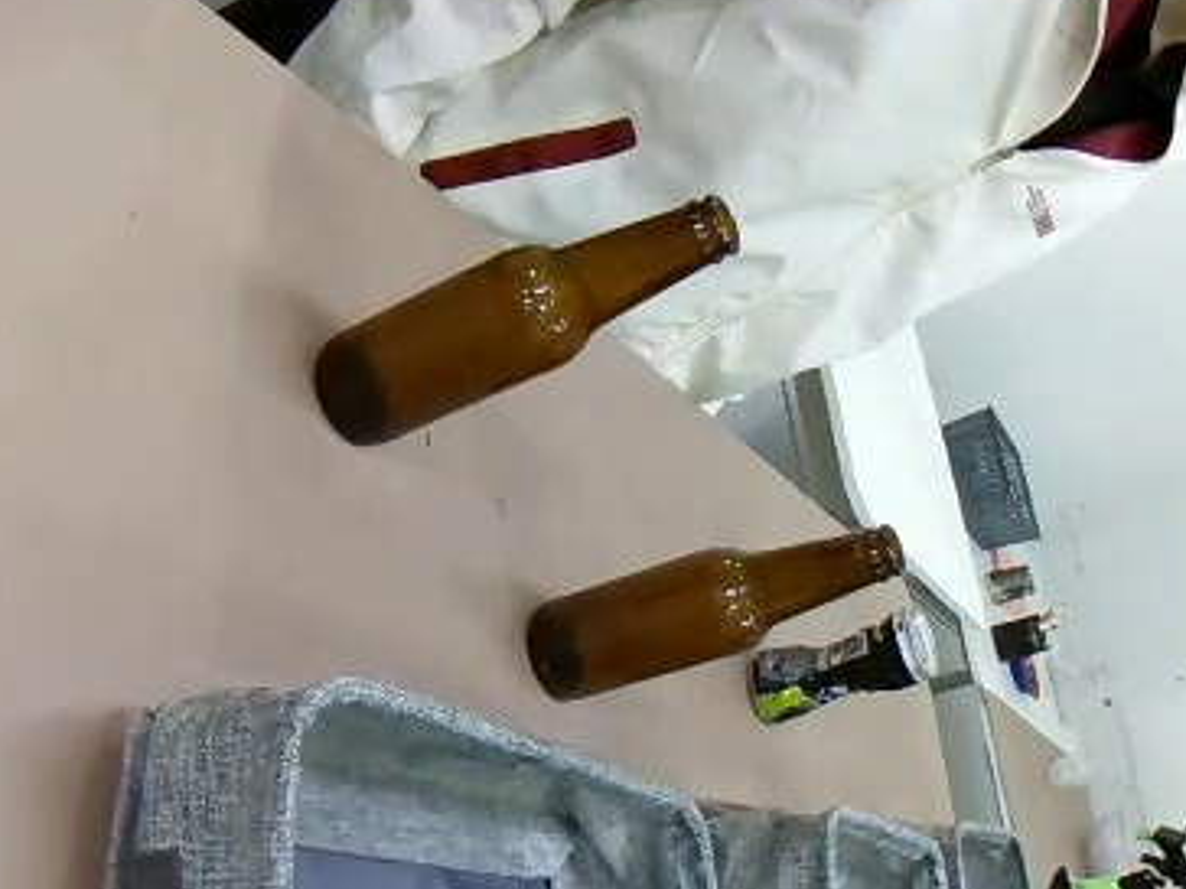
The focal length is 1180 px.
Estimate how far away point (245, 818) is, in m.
0.303
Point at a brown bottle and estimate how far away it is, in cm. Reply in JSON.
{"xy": [509, 317], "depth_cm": 45.1}
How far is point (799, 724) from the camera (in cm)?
91.4
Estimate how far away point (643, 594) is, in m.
0.573
